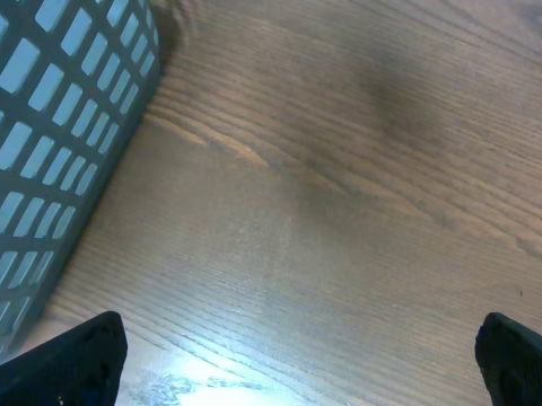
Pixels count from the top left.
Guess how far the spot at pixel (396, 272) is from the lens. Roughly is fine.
roughly 323 millimeters
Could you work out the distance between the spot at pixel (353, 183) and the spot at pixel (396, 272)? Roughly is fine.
roughly 90 millimeters
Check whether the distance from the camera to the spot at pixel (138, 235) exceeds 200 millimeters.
yes
